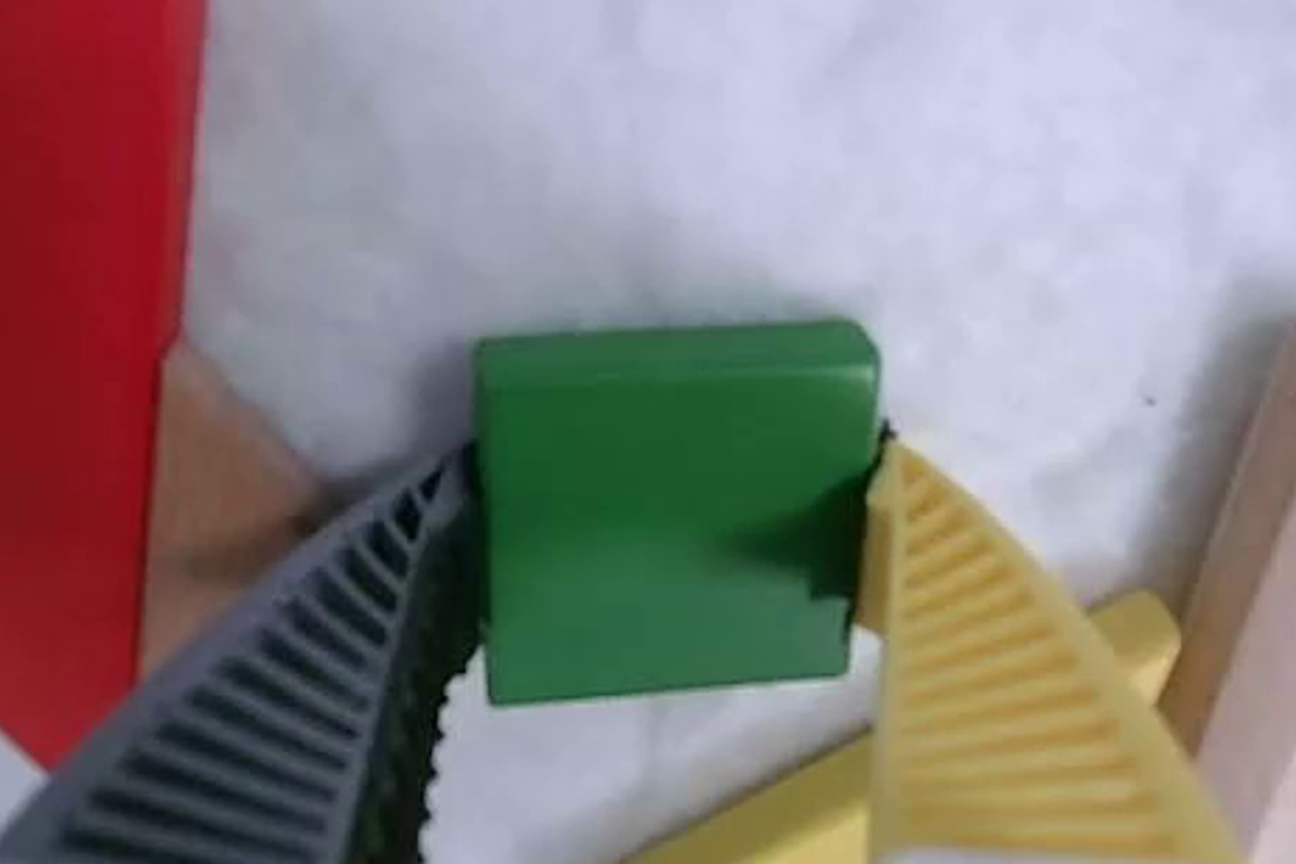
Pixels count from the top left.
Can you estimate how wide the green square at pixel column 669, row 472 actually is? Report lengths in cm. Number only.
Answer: 3.2
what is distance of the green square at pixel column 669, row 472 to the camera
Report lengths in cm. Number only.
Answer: 10.7
